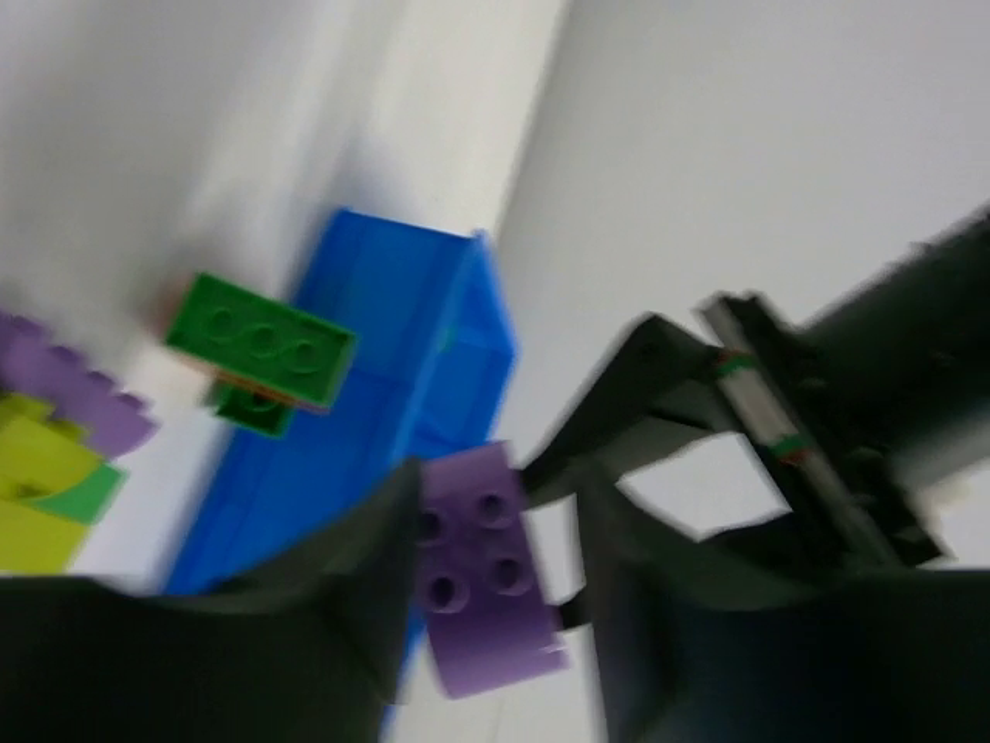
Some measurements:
> How far are you from the purple lego at pixel [492, 627]? Measure from the fingertips.
1) 1.5 in
2) 3.1 in
1
